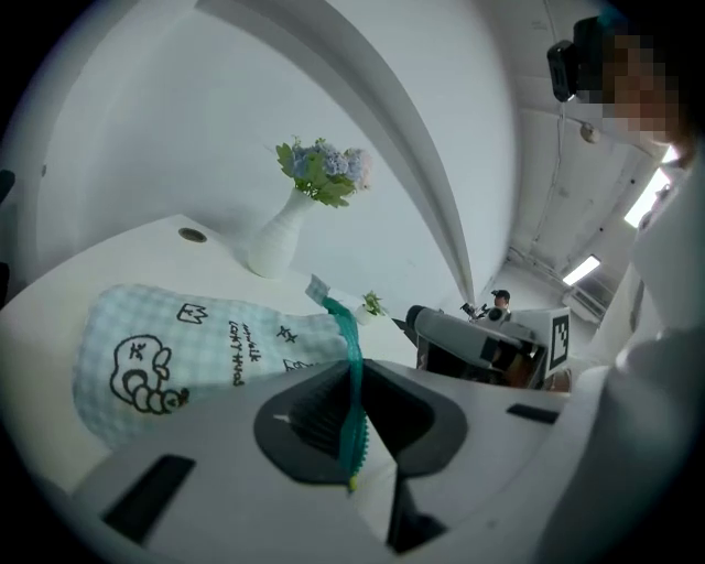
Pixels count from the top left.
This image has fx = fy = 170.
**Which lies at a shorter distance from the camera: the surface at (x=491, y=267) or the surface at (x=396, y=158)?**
the surface at (x=396, y=158)

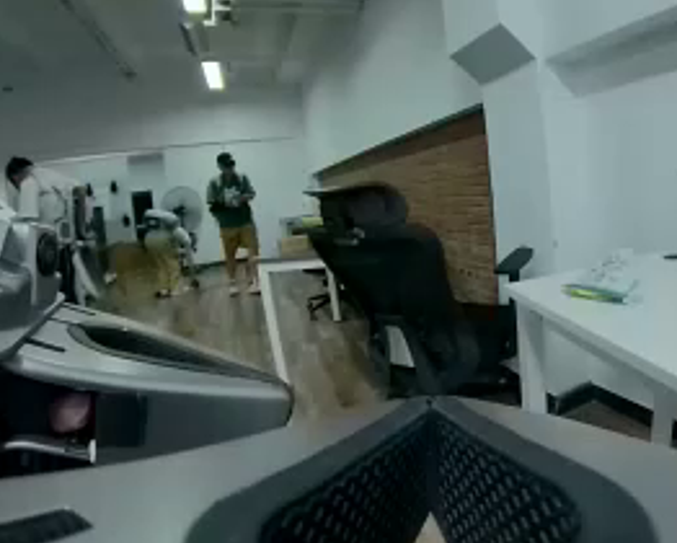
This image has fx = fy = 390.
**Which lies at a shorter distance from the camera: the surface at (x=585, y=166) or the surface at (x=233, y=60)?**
the surface at (x=585, y=166)

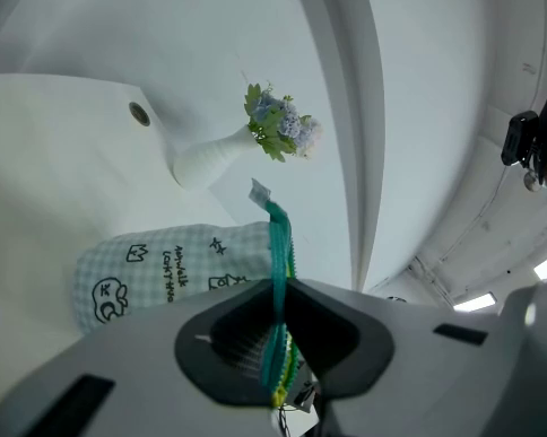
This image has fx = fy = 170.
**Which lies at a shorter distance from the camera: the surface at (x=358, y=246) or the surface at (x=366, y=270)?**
the surface at (x=358, y=246)

